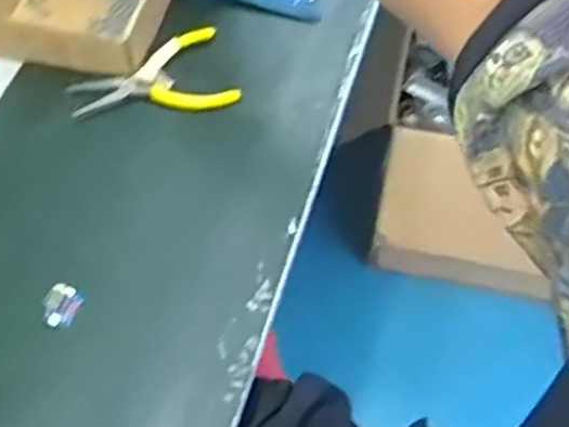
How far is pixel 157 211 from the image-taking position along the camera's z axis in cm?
59.0

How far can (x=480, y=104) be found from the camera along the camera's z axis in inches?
14.18

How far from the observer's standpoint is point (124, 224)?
58.3cm

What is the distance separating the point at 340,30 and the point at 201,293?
0.305 meters

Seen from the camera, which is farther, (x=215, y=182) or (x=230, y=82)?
(x=230, y=82)

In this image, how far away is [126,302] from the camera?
555 millimetres

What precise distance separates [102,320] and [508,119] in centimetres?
32.9

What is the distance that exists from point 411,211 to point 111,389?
617 millimetres

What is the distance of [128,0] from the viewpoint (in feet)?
2.326

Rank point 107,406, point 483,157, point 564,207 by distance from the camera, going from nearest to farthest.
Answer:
point 564,207
point 483,157
point 107,406

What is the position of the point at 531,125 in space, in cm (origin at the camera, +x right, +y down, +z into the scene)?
(11.1, -4.1, 34.6)

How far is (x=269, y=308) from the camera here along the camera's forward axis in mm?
557

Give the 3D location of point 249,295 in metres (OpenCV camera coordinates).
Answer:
(-0.027, 0.062, 0.559)

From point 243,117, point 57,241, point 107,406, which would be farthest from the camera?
point 243,117

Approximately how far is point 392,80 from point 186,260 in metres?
0.640

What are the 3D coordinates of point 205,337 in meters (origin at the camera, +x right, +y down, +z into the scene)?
(-0.059, 0.091, 0.545)

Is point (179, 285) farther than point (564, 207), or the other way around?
point (179, 285)

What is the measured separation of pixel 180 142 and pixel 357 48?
19.4 centimetres

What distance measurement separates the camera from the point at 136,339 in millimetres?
540

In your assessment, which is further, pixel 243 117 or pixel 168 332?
pixel 243 117

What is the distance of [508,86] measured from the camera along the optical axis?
0.345 meters

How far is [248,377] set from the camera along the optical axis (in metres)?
0.530

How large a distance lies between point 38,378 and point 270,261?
0.194 meters
